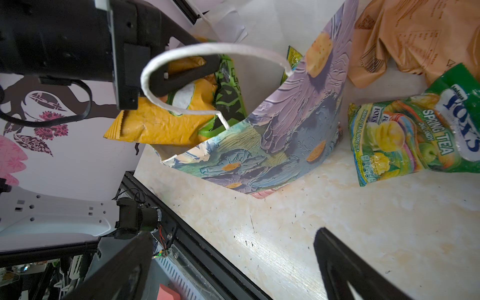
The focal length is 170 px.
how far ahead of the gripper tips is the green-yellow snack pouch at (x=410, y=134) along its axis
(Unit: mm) 148mm
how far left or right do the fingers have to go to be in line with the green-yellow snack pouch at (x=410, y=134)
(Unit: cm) 24.9cm to the right
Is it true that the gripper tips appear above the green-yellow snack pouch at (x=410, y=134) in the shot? no
